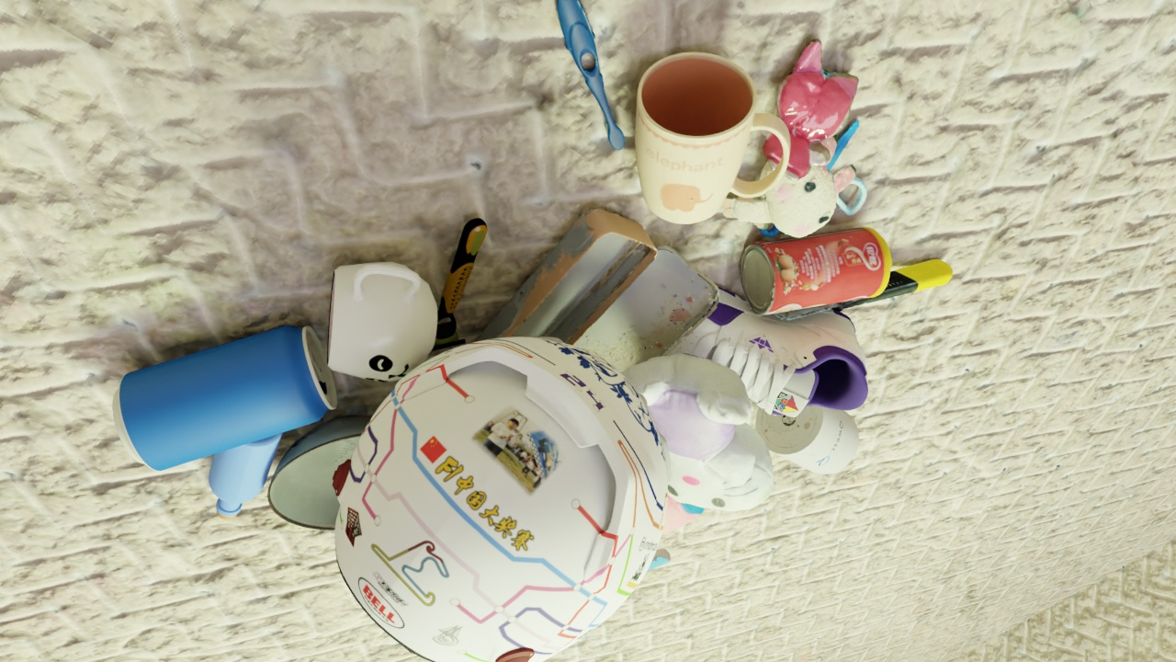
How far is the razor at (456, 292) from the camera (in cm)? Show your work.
Edges: (472, 218), (445, 348)
Physical span across the line of sight ~ 10.8 cm
Span in pixels = sqrt((472 - 445)**2 + (348 - 218)**2) = 133 px
Focal length ~ 840 px
Distance from the camera = focal length * physical span / span in pixels = 840 * 10.8 / 133 = 68.2 cm
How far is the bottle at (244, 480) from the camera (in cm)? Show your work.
Edges: (279, 434), (218, 513)
Physical span across the line of sight ~ 8.8 cm
Span in pixels = sqrt((279 - 218)**2 + (513 - 434)**2) = 100 px
Distance from the camera = focal length * physical span / span in pixels = 840 * 8.8 / 100 = 73.9 cm
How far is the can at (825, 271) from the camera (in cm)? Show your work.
Edges: (740, 281), (891, 260)
Physical span across the line of sight ~ 14.1 cm
Span in pixels = sqrt((891 - 740)**2 + (281 - 260)**2) = 152 px
Distance from the camera = focal length * physical span / span in pixels = 840 * 14.1 / 152 = 77.9 cm
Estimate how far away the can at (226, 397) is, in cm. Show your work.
Edges: (120, 433), (330, 369)
Physical span across the line of sight ~ 16.9 cm
Span in pixels = sqrt((330 - 120)**2 + (433 - 369)**2) = 220 px
Distance from the camera = focal length * physical span / span in pixels = 840 * 16.9 / 220 = 64.5 cm
